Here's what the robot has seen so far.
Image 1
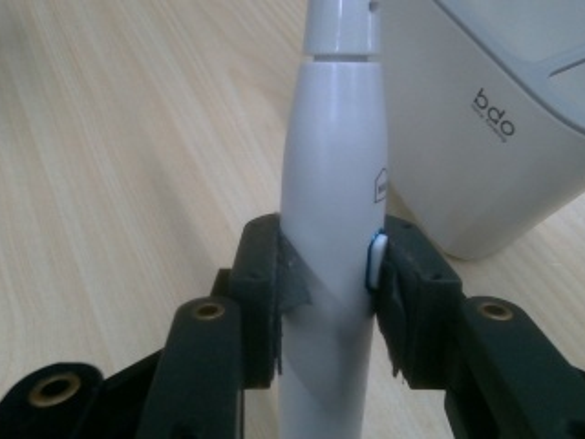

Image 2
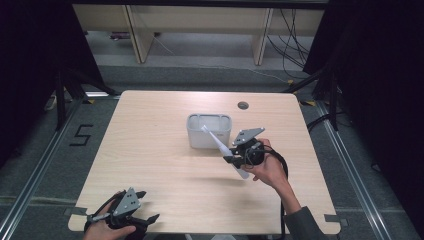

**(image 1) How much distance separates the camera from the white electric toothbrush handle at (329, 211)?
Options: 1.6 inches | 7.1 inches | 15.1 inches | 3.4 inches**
3.4 inches

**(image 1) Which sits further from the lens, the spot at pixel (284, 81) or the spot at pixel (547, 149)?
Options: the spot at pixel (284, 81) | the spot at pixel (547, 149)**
the spot at pixel (284, 81)

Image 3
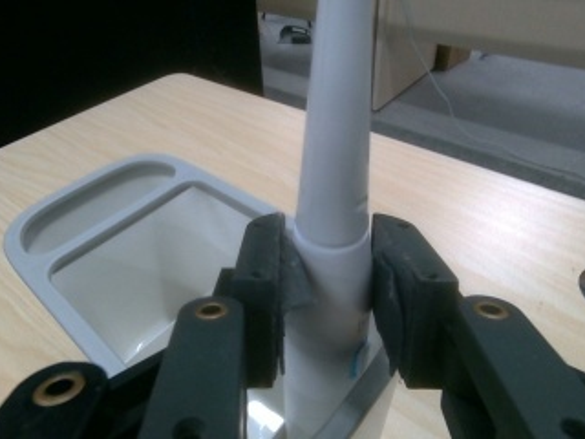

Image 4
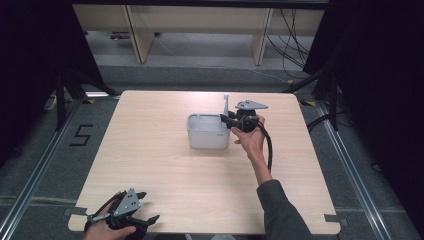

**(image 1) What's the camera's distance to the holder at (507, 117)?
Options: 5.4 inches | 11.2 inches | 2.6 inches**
5.4 inches

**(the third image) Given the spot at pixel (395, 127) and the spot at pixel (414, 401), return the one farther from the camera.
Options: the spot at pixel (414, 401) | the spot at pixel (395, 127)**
the spot at pixel (395, 127)

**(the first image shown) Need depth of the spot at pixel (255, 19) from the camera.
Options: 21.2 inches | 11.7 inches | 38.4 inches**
11.7 inches

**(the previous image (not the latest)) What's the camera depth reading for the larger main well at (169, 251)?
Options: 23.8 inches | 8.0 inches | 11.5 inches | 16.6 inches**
8.0 inches

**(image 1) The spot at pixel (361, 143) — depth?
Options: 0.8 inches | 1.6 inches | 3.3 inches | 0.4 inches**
3.3 inches

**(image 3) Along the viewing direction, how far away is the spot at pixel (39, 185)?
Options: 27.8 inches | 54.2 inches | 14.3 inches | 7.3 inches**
14.3 inches

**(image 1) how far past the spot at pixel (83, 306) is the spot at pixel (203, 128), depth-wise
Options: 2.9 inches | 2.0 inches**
2.0 inches

